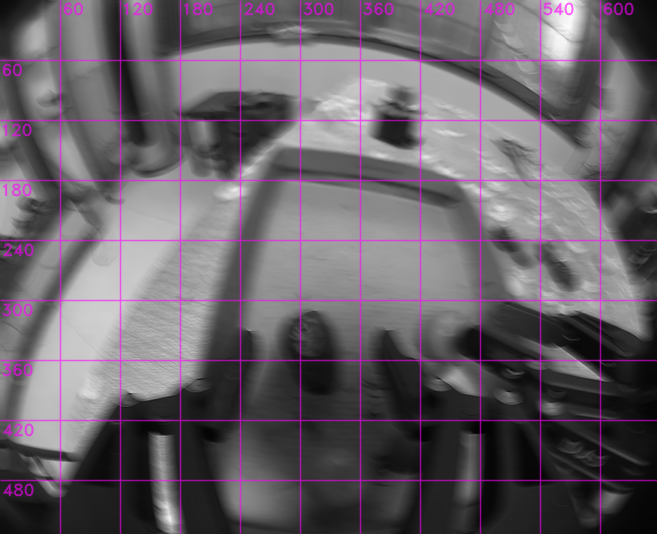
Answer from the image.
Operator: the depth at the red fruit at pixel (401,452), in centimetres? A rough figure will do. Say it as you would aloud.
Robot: Ten centimetres
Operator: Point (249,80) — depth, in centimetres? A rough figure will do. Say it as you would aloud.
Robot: One hundred seventeen centimetres
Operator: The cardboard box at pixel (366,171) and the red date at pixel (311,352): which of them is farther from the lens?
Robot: The cardboard box
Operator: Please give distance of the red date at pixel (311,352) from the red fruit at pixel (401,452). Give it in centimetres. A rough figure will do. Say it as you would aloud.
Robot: Eight centimetres
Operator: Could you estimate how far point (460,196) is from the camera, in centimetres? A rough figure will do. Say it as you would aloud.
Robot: Twenty-three centimetres
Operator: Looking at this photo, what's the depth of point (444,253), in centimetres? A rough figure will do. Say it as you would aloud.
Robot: Twenty-two centimetres
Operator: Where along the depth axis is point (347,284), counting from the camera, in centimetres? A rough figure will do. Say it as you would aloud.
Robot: Eighteen centimetres
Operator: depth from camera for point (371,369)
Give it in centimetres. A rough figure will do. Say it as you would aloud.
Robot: Fifteen centimetres
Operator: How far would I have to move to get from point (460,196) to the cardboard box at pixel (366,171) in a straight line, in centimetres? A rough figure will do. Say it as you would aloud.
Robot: Eleven centimetres
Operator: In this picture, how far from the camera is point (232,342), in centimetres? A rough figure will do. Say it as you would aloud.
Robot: Fourteen centimetres
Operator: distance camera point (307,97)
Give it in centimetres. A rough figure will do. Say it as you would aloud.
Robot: One hundred nineteen centimetres
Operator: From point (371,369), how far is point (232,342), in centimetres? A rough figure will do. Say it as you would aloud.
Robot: Nine centimetres
